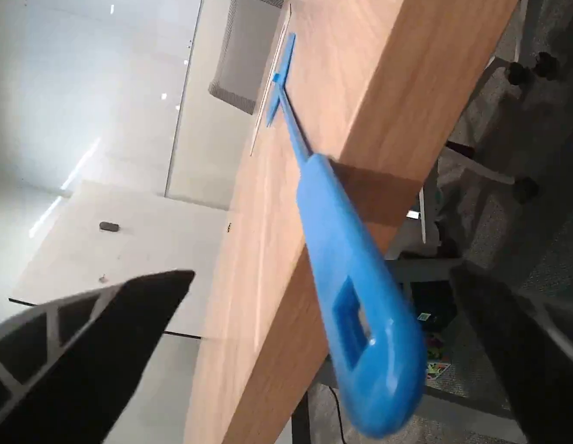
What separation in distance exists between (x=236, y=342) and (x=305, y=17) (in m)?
0.286

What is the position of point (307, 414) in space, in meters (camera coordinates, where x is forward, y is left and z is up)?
(2.677, -0.124, -1.212)

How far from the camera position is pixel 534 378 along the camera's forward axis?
7.6 cm

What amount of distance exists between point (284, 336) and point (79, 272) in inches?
105.67

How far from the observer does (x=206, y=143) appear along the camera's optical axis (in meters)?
3.264

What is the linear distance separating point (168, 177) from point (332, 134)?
342.9 centimetres

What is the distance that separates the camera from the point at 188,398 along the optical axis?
2.488m

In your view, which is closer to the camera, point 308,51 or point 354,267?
point 354,267

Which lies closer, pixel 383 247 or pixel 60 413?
pixel 60 413

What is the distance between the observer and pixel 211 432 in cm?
36.5

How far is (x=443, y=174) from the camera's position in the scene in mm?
1515

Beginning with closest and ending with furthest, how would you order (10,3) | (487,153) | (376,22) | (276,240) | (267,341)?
(376,22) → (267,341) → (276,240) → (487,153) → (10,3)

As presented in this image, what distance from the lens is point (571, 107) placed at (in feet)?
3.065

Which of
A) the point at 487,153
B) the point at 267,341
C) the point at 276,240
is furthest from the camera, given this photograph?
the point at 487,153

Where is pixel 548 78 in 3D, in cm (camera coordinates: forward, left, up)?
(102.1, -71.0, 37.8)

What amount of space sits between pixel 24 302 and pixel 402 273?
2.075 meters

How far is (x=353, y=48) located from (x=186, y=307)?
2616mm

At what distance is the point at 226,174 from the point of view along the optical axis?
3.423 metres

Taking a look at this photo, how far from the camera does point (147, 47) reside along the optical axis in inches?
111.41

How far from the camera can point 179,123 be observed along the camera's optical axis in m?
3.157

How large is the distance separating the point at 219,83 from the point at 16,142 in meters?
2.575

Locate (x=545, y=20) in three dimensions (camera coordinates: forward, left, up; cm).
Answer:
(105.6, -74.5, 57.2)

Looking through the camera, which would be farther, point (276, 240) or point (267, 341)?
point (276, 240)
